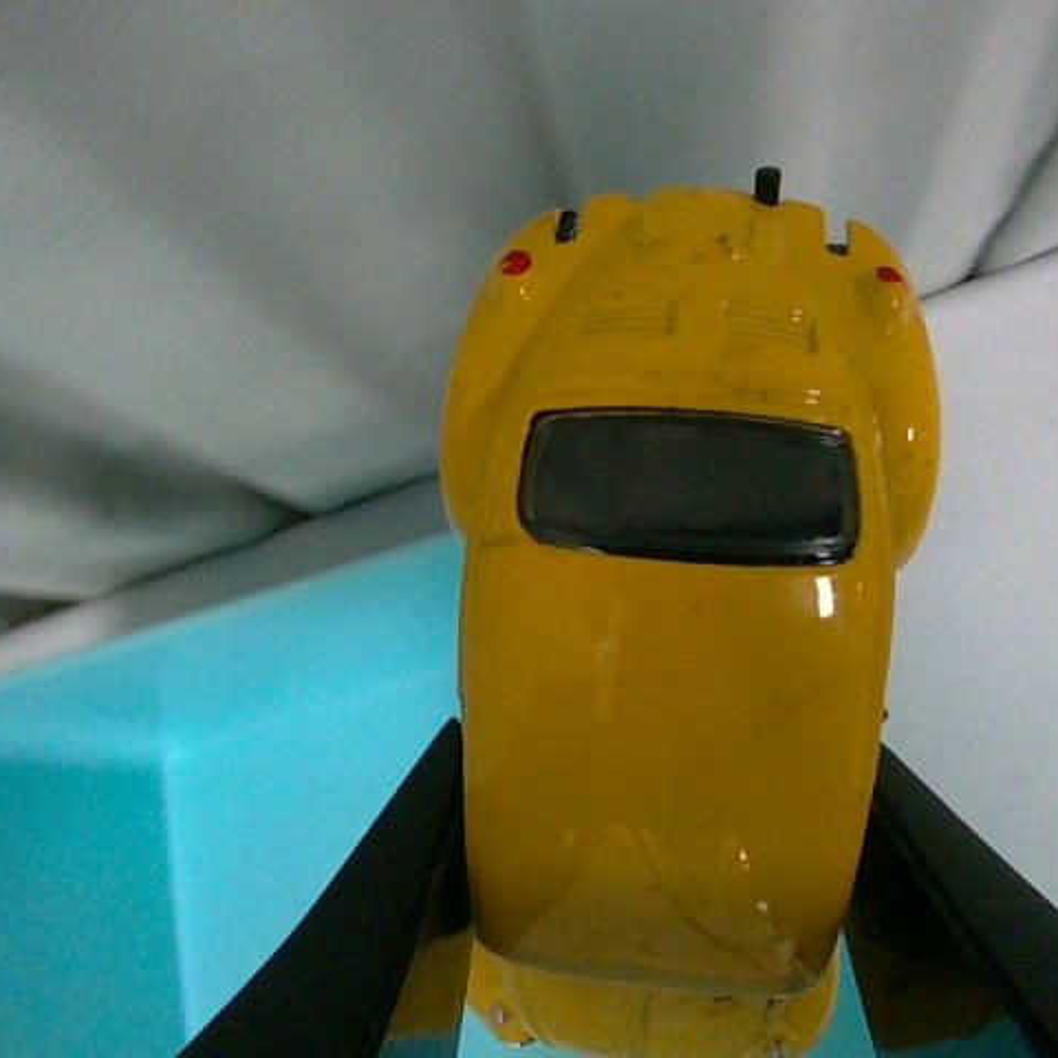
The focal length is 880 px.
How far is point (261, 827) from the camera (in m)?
0.317
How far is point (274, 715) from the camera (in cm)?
32.3
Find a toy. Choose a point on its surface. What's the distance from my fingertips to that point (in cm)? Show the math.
Where the fingertips would meet: pixel (632, 727), depth ≈ 10.2 cm
Toy: pixel (677, 730), depth ≈ 7.0 cm
Ahead = object depth − fingertip depth = 7.0 − 10.2 = -3.2 cm
Right of the fingertips ≈ 0.1 cm
Down from the fingertips ≈ -0.6 cm
Distance = √(ahead² + right² + down²) = √((-3.2)² + 0.1² + (-0.6)²) = 3.3 cm
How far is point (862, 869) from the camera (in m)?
0.081
